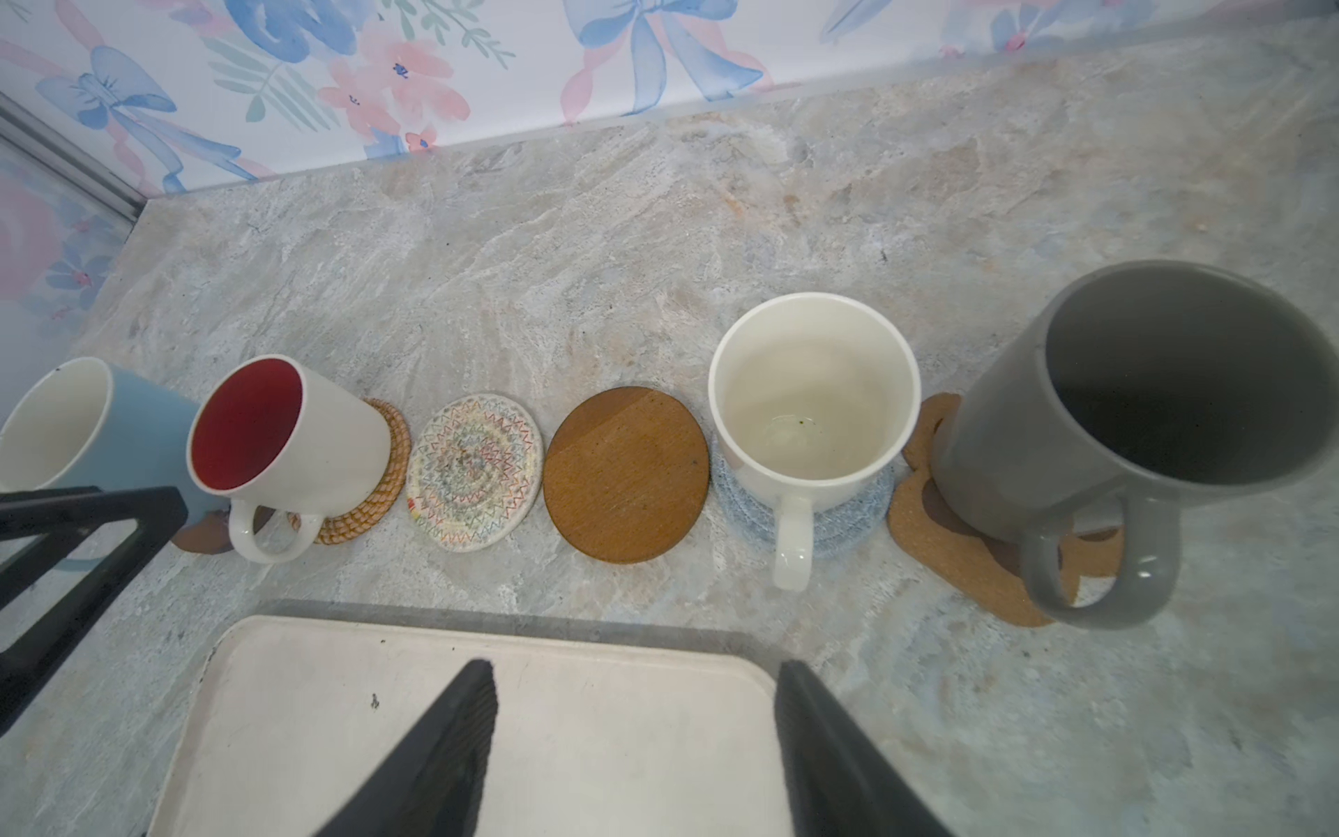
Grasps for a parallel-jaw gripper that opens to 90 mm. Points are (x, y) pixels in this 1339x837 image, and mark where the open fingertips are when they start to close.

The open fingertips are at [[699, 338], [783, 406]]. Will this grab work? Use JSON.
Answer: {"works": true}

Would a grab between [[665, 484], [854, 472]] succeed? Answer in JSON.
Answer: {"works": false, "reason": "finger_hits_object"}

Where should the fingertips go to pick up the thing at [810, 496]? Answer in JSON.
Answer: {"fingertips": [[728, 420], [855, 512]]}

